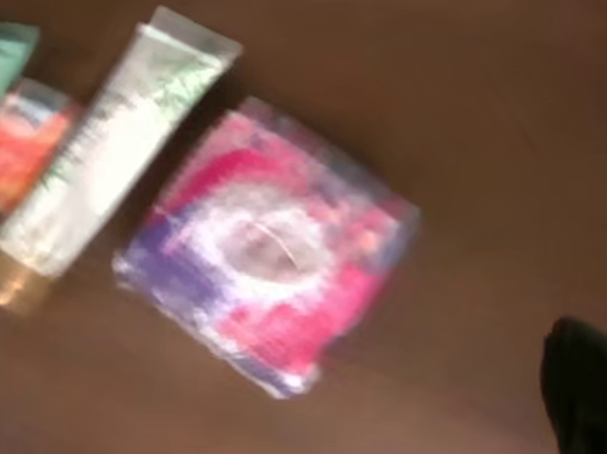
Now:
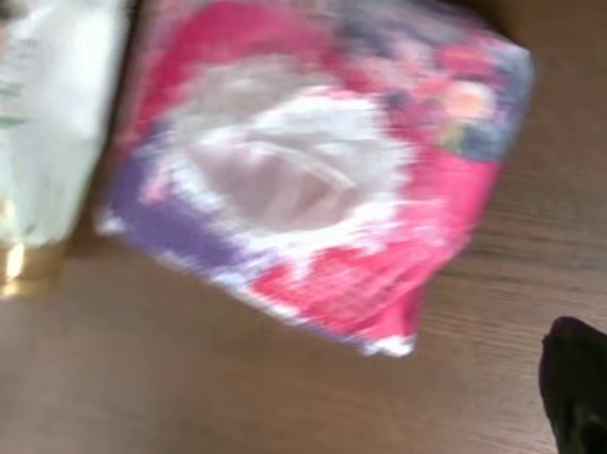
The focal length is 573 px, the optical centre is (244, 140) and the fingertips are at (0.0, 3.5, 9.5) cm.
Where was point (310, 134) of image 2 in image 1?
[285, 233]
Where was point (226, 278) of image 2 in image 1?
[199, 317]
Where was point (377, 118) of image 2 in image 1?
[321, 236]
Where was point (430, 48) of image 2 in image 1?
[355, 208]
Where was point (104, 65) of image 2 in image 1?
[134, 168]
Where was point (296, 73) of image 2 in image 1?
[283, 199]
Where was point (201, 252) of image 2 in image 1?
[191, 294]
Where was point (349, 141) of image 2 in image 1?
[304, 244]
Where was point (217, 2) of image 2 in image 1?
[243, 150]
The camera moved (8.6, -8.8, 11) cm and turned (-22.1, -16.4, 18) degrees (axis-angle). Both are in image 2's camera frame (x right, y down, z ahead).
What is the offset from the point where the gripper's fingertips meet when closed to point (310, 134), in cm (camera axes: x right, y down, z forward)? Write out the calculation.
Same point in image 1: (285, 233)
Lens distortion: small
With the camera's turn undone = (285, 233) rotated by (22.1, 16.4, -18) degrees = (453, -37)
Parallax in y = -37 - 134 = -171 px
Pixels from centre = -37 - 140 = -177 px
Depth = (focal length * move down - pixels from centre * move ahead) / parallax = (573 * (-8.8) - (-177) * 11) / (-171) = (-5042.4 - (-1947)) / (-171) = -3095.4 / (-171) = 18.1 cm
Right of the camera = (x - centre x) * depth / focal length = (310 - 244) * 18.1 / 573 = 2.1 cm
Down from the camera = (y - centre y) * depth / focal length = (134 - 140) * 18.1 / 573 = -0.2 cm
Offset = (right, down, depth) - fingertips = (2.1, -0.2, 18.1) - (0.0, 3.5, 9.5) = (2.1, -3.7, 8.6) cm
Between the fingers? no
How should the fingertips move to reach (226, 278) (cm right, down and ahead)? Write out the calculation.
Same point in image 1: (199, 317)
Lens distortion: small
With the camera's turn undone = (199, 317) rotated by (22.1, 16.4, -18) degrees = (385, 73)
Parallax in y = 73 - 278 = -205 px
Pixels from centre = 73 - 140 = -67 px
Depth = (focal length * move down - pixels from centre * move ahead) / parallax = (573 * (-8.8) - (-67) * 11) / (-205) = (-5042.4 - (-737)) / (-205) = -4305.4 / (-205) = 21.0 cm
Right of the camera = (x - centre x) * depth / focal length = (226 - 244) * 21.0 / 573 = -0.7 cm
Down from the camera = (y - centre y) * depth / focal length = (278 - 140) * 21.0 / 573 = 5.1 cm
Offset = (right, down, depth) - fingertips = (-0.7, 5.1, 21.0) - (0.0, 3.5, 9.5) = (-0.7, 1.6, 11.5) cm
Between the fingers? no
